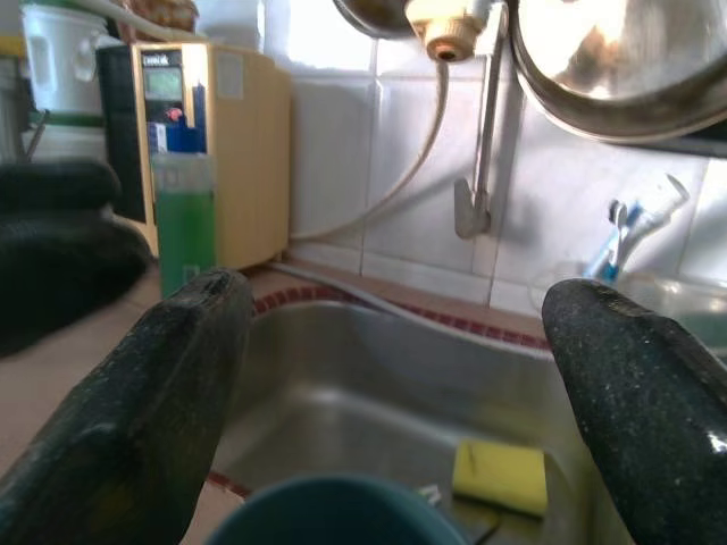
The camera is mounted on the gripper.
the yellow sponge @ (501, 474) end-to-end length	9 cm
